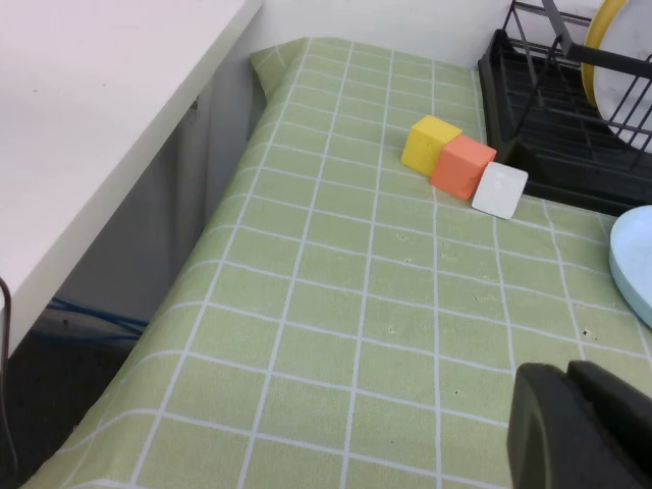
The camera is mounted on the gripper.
The distance between the lens and the blue plate near (634,260) is 19.2 inches.
The distance from the camera to point (341,441) is 12.5 inches.
The real-world distance between the blue plate near (634,260) and the blocks near (464,167) is approximately 5.9 inches.
Seen from the camera, the blocks near (464,167) lies at a depth of 20.0 inches.
